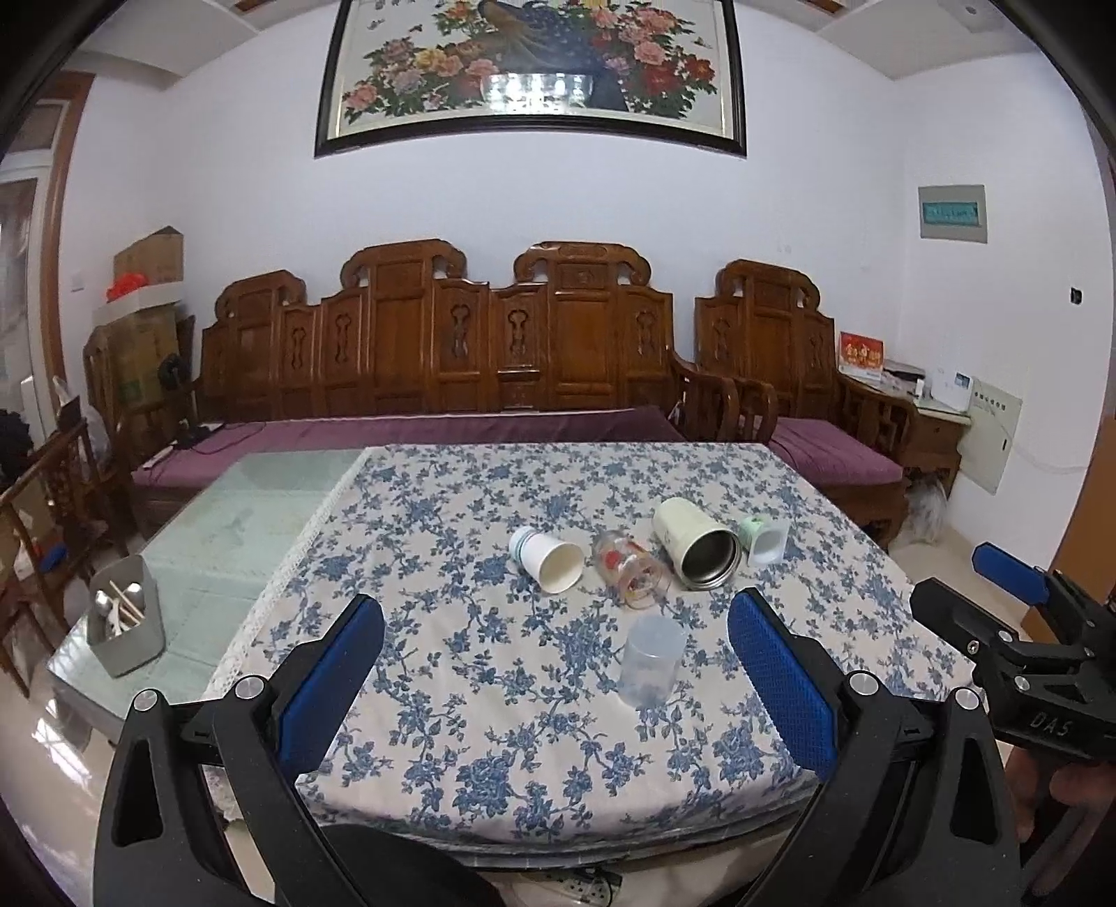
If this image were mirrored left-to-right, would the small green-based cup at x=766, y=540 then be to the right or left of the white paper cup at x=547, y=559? left
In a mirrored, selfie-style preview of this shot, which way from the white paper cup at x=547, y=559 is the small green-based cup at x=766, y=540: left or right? left
